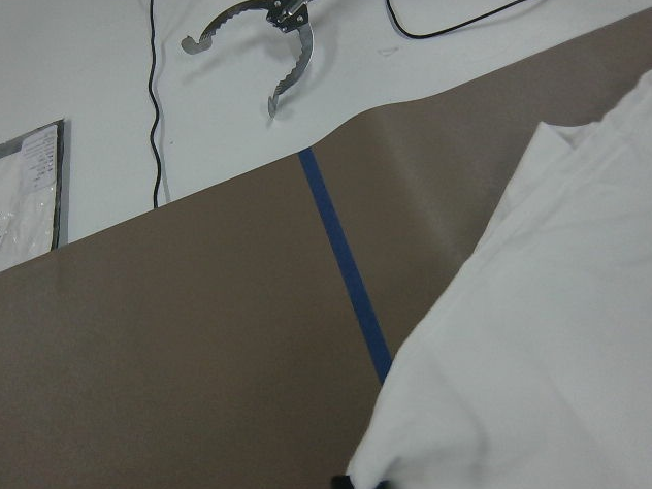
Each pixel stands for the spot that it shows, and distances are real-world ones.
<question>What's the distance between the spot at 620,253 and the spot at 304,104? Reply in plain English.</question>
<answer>The straight-line distance between the spot at 620,253 and the spot at 304,104 is 0.345 meters.</answer>
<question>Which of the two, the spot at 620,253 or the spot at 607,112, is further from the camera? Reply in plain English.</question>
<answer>Looking at the spot at 620,253 and the spot at 607,112, the one further back is the spot at 607,112.</answer>
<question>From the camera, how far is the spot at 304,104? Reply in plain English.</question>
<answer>From the lens, the spot at 304,104 is about 0.502 meters away.</answer>
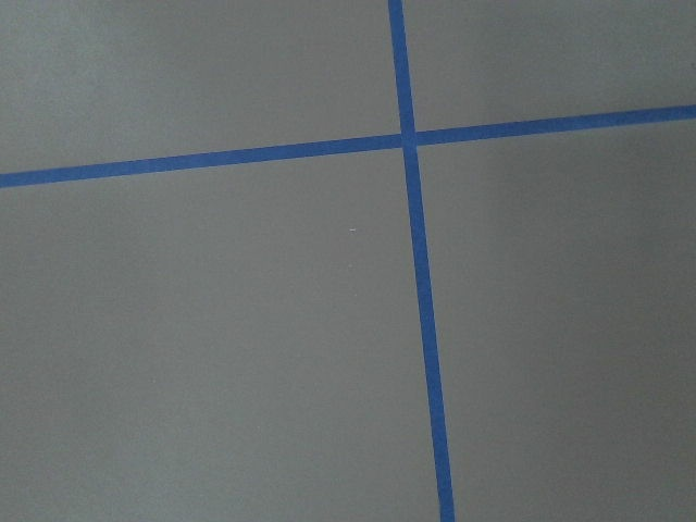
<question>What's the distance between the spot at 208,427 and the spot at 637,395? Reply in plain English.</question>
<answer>The straight-line distance between the spot at 208,427 and the spot at 637,395 is 0.294 meters.</answer>
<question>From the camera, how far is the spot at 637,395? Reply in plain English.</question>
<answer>From the lens, the spot at 637,395 is about 0.341 meters away.</answer>
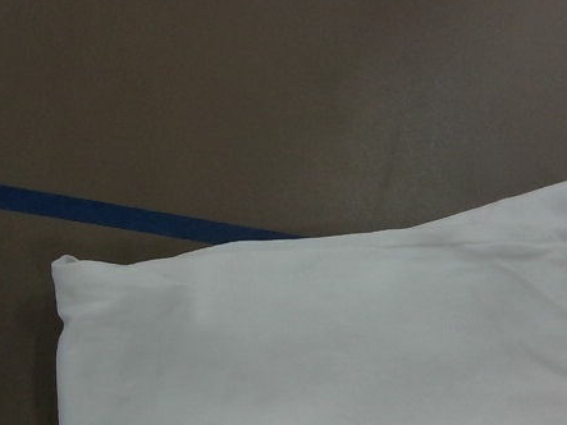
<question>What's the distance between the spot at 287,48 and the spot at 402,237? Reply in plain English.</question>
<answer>The straight-line distance between the spot at 287,48 and the spot at 402,237 is 0.108 meters.</answer>
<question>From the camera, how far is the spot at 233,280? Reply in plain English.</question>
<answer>From the lens, the spot at 233,280 is about 0.239 meters away.</answer>
